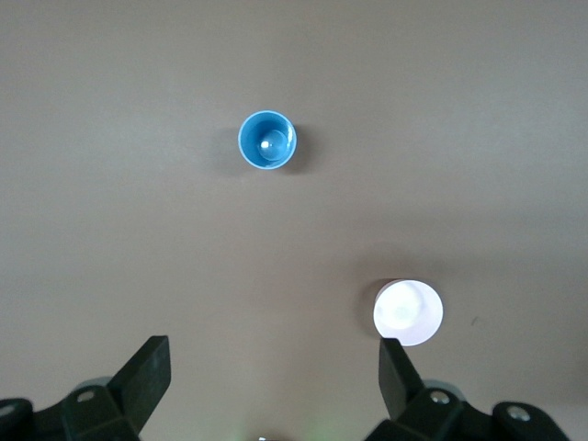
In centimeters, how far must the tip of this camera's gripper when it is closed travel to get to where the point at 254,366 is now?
54.8

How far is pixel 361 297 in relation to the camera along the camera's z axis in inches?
25.49

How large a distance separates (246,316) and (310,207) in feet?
0.764

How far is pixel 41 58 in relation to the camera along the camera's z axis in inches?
23.39

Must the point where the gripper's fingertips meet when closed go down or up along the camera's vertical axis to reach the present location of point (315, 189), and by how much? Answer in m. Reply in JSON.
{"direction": "up", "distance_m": 0.123}

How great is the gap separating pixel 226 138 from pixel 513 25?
1.672 ft

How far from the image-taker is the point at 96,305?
0.654 meters

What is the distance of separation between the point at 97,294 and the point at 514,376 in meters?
0.793

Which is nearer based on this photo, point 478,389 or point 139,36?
point 139,36

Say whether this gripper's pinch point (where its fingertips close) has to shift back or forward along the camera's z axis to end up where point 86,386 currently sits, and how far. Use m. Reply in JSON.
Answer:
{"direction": "back", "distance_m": 0.049}

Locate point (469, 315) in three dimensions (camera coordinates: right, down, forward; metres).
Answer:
(0.316, 0.167, 0.650)

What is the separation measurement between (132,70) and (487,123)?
1.994 ft

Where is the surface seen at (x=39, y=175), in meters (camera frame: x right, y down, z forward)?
(-0.453, -0.087, 0.622)

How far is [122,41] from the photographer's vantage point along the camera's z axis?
589 mm

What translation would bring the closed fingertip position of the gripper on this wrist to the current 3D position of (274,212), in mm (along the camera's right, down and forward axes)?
(-29, -83, 463)

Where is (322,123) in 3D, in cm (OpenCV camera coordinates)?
(4.3, -17.2, 60.5)

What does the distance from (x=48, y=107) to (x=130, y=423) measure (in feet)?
2.189

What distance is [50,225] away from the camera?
2.080 feet

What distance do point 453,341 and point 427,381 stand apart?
9.1 centimetres

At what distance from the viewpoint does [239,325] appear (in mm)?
657

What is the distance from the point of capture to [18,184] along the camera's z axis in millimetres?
624

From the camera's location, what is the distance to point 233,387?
67.4cm

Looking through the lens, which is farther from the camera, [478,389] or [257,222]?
[478,389]

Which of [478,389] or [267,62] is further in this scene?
[478,389]

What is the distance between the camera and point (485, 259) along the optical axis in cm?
63.5
